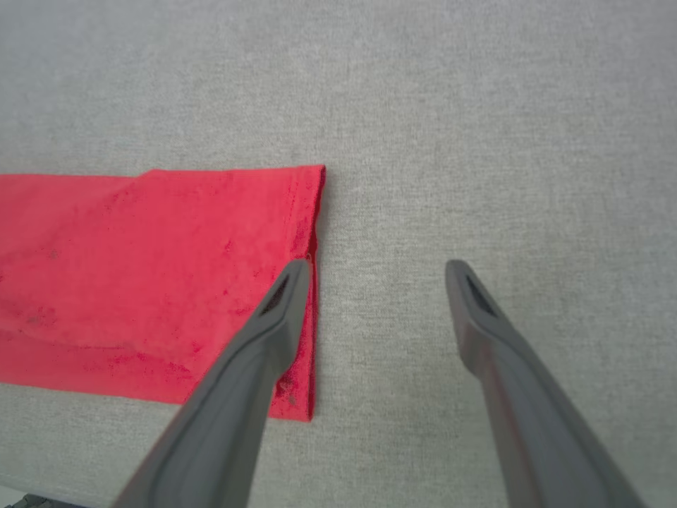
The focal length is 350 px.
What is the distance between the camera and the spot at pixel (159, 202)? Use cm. 21.8 cm.
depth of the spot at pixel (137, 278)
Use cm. 21.1 cm.
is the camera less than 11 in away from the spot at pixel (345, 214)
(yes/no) Yes.
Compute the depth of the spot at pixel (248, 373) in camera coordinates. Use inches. 2.9 in.
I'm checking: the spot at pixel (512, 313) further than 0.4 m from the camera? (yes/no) No.
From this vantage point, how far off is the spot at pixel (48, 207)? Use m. 0.238 m.
